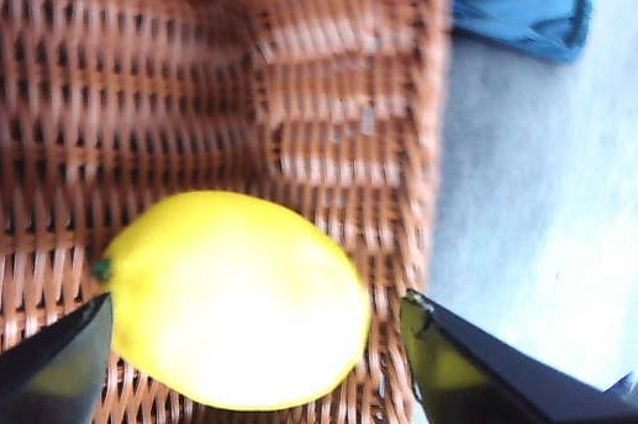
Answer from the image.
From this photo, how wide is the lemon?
73 mm
